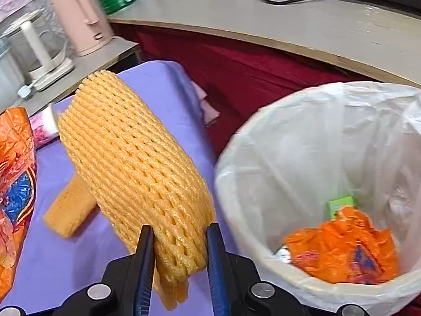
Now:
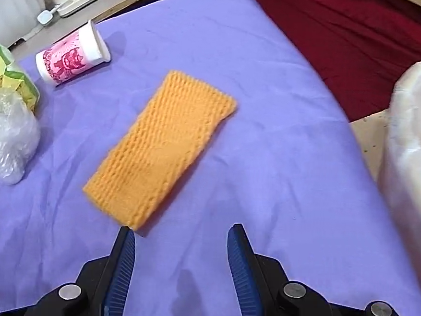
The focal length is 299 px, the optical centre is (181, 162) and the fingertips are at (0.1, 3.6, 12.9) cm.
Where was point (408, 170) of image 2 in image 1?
[221, 191]
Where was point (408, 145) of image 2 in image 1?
[220, 172]
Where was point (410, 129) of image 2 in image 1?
[228, 161]
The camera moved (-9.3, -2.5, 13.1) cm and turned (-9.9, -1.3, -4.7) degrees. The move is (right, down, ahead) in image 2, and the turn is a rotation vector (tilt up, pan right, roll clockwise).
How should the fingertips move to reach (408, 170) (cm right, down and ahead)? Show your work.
In image 1: (221, 191)
Lens distortion: too large to triangulate
Estimated depth ≈ 13.8 cm
Right of the camera ≈ 13.4 cm
Down from the camera ≈ 0.5 cm
Offset = (right, down, depth) - fingertips = (13.4, 0.5, 13.8) - (0.1, 3.6, 12.9) = (13.3, -3.1, 0.9) cm
Would closing now pinch that exact spot? no
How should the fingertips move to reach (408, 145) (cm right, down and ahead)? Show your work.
In image 1: (220, 172)
Lens distortion: too large to triangulate
Estimated depth ≈ 14.3 cm
Right of the camera ≈ 13.9 cm
Down from the camera ≈ -1.0 cm
Offset = (right, down, depth) - fingertips = (13.9, -1.0, 14.3) - (0.1, 3.6, 12.9) = (13.8, -4.6, 1.4) cm
Would closing now pinch that exact spot? no
